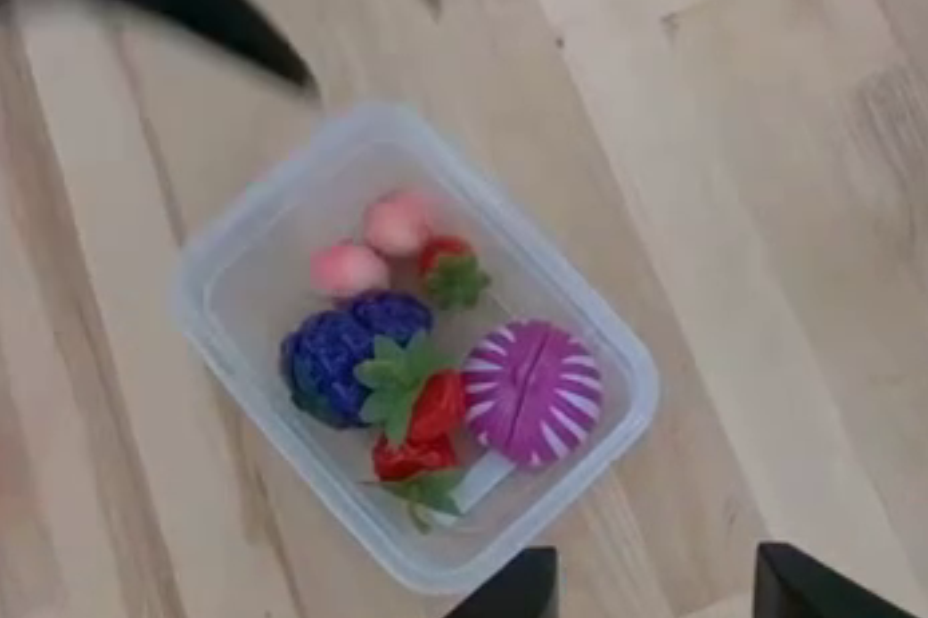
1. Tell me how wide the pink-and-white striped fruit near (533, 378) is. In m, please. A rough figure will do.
0.05 m
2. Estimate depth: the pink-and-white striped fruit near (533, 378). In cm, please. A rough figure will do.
32 cm
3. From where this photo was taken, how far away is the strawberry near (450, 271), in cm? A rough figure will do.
36 cm
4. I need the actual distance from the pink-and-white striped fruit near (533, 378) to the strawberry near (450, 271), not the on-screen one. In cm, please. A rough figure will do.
7 cm
